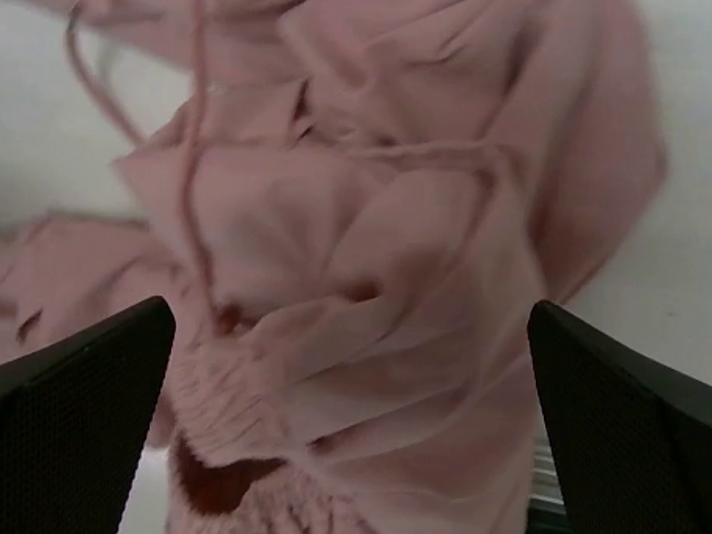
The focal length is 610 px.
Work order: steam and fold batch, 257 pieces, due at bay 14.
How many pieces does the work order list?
257 pieces

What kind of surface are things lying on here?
They are lying on a pale, whitish surface.

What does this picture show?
A crumpled pink garment or piece of cloth with thin cords and a gathered edge lies on a pale surface, with two dark gripper fingers at the lower corners.

Please tell me the depth of the point at x=131, y=472 as seen from the camera. I need it in millimeters. Digits only.
125

Let me know the depth of the point at x=197, y=92. I need it in millimeters. Digits only.
263

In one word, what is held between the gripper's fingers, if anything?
Nothing

I'd like the distance from the camera to the point at x=348, y=87. I need it in millimeters. Digits only.
230

